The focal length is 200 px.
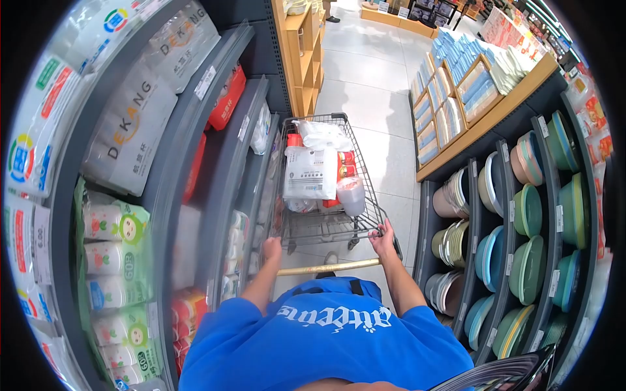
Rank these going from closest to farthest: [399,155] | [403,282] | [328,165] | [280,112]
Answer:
1. [403,282]
2. [328,165]
3. [280,112]
4. [399,155]

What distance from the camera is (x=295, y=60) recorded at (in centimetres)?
78.3

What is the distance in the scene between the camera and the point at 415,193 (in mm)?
1726

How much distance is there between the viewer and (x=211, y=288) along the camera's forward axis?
60.6cm

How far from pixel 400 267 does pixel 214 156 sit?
31.33 inches

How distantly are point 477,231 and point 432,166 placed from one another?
0.707m

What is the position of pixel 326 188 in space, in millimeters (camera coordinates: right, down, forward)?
(73, -68, 934)

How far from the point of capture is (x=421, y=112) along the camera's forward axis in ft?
5.336

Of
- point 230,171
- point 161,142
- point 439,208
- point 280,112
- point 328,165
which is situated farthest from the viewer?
point 439,208

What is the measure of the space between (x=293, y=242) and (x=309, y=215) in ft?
1.360

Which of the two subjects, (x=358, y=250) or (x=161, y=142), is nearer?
(x=161, y=142)

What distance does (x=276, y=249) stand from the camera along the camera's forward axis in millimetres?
706

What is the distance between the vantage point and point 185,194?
655mm

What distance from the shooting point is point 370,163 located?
181.2cm

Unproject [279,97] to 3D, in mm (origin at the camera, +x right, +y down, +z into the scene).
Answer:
(-166, -561, 951)

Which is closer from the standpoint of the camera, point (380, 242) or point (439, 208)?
point (380, 242)

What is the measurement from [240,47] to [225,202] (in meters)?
0.535

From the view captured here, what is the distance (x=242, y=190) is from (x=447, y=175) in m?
1.468

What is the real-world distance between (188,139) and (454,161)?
154.3 centimetres

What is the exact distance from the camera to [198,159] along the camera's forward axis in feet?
2.212

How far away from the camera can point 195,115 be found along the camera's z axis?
0.400m

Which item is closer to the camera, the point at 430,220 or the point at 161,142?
the point at 161,142

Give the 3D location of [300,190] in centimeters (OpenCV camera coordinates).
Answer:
(-5.6, -6.2, 100.6)
